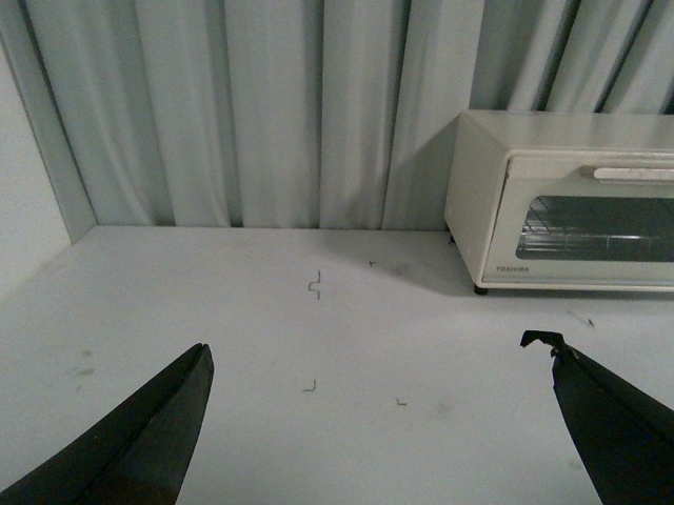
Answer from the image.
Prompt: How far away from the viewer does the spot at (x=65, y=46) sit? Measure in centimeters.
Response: 55.8 cm

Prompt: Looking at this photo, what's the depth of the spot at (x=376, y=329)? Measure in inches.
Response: 19.9 in

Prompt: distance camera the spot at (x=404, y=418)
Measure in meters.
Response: 0.397 m

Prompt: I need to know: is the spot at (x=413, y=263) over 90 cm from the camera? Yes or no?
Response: no

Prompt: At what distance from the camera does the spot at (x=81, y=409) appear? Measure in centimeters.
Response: 39.7 cm

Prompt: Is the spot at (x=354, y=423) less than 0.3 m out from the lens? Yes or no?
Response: no

